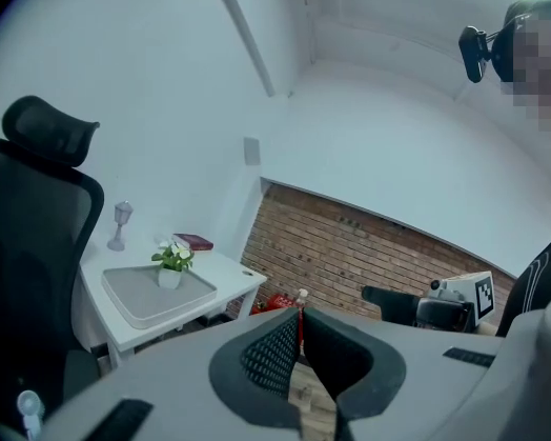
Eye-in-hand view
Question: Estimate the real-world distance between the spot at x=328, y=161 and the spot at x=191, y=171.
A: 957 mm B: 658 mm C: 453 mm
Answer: A: 957 mm

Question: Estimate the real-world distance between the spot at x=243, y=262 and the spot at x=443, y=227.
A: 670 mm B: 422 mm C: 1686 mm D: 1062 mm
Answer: C: 1686 mm

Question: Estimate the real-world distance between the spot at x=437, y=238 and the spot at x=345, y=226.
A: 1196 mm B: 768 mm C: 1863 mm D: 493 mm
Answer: B: 768 mm

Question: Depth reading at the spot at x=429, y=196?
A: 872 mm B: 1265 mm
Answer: A: 872 mm

